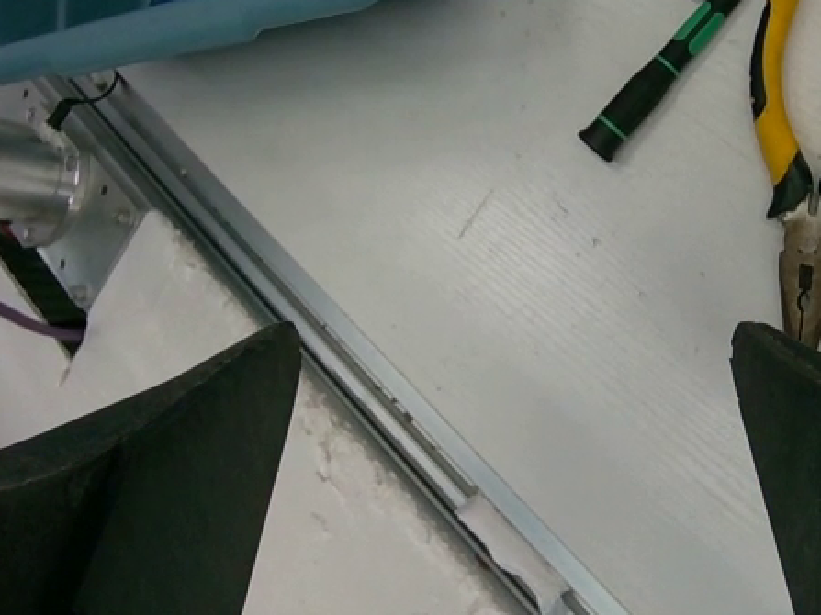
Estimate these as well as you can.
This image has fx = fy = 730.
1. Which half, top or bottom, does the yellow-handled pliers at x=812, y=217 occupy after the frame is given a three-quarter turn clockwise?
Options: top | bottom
top
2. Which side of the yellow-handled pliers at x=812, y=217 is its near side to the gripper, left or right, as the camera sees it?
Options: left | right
left
